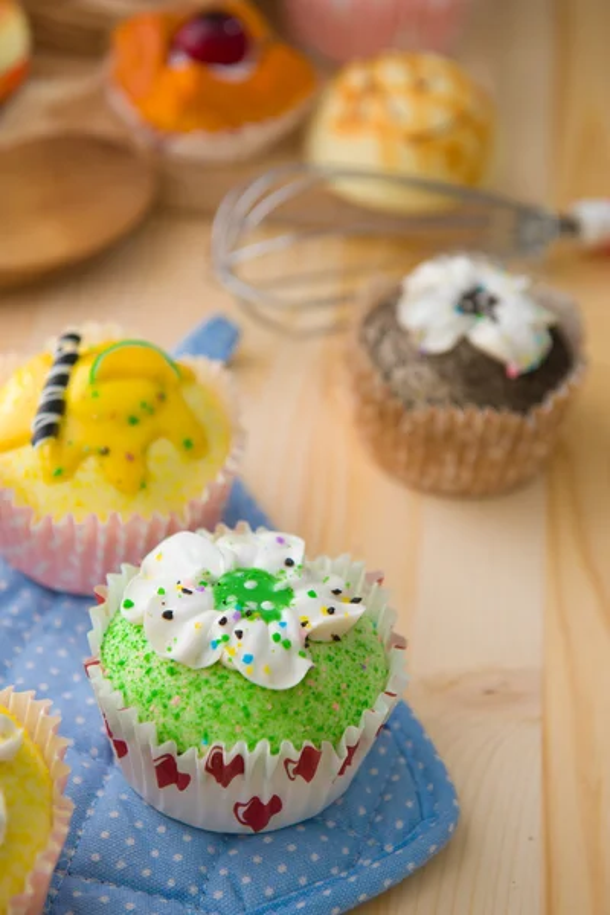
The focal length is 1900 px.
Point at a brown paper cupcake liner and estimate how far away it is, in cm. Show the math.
Pixel: (459, 429)
Opposite edges: (359, 423), (563, 417)
Size in pixels = sqrt((563 - 359)^2 + (423 - 417)^2) = 204 px
Physical size: about 5.9 cm
Distance from the camera = focal length * physical size / size in pixels = 1900 * 5.9 / 204 = 55.0 cm
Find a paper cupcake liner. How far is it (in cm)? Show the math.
Pixel: (235, 766)
Opposite edges: (119, 760), (388, 717)
Size in pixels = sqrt((388 - 119)^2 + (760 - 717)^2) = 272 px
Physical size: about 6.5 cm
Distance from the camera = focal length * physical size / size in pixels = 1900 * 6.5 / 272 = 45.4 cm
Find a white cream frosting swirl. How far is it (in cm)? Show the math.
Pixel: (238, 604)
Opposite edges: (125, 589), (357, 619)
Size in pixels = sqrt((357 - 125)^2 + (619 - 589)^2) = 234 px
Physical size: about 5.6 cm
Distance from the camera = focal length * physical size / size in pixels = 1900 * 5.6 / 234 = 45.5 cm
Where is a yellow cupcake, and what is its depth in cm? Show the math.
Pixel: (403, 128)
Opposite edges: (310, 130), (493, 125)
Size in pixels = sqrt((493 - 310)^2 + (130 - 125)^2) = 183 px
Physical size: about 6.1 cm
Distance from the camera = focal length * physical size / size in pixels = 1900 * 6.1 / 183 = 63.3 cm
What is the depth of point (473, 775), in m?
0.492
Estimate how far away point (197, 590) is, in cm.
45.4
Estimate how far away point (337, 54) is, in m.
0.722
